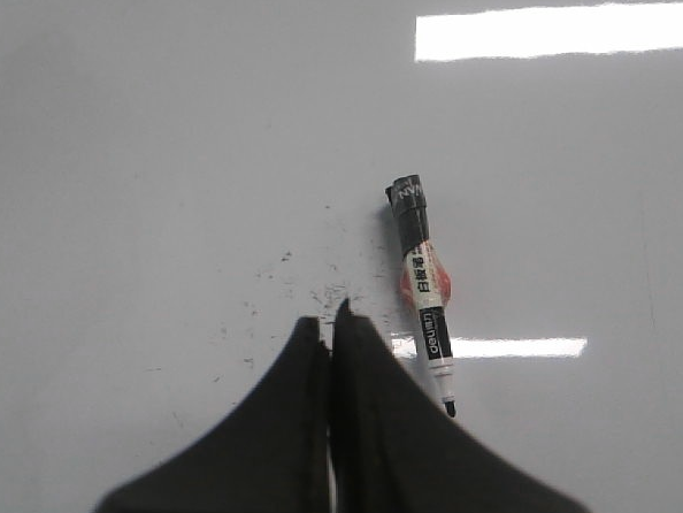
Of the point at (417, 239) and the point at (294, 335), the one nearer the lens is the point at (294, 335).
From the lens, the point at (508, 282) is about 345 millimeters away.
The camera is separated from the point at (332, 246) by 354 millimeters.
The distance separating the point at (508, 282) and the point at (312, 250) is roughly 122 millimeters.
